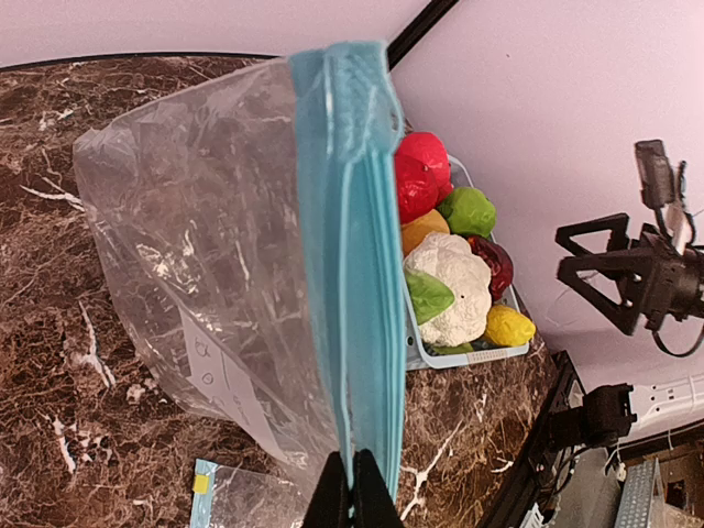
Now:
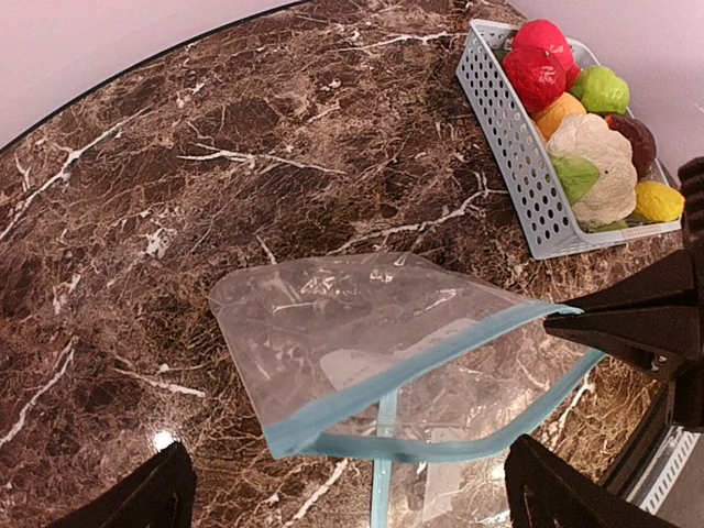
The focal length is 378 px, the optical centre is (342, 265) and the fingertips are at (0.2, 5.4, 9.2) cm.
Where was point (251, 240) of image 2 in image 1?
[72, 304]
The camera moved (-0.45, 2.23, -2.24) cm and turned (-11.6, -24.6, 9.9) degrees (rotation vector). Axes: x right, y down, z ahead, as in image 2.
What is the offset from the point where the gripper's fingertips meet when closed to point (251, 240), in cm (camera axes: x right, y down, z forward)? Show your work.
In image 1: (72, 304)
Lens distortion: too large to triangulate
Depth ≈ 32.8 cm
Right of the camera ≈ -8.1 cm
Down from the camera ≈ -2.2 cm
Offset = (right, down, depth) - fingertips = (-8.1, -2.2, 32.8) - (0.2, 5.4, 9.2) = (-8.3, -7.6, 23.6) cm
Between the fingers? no
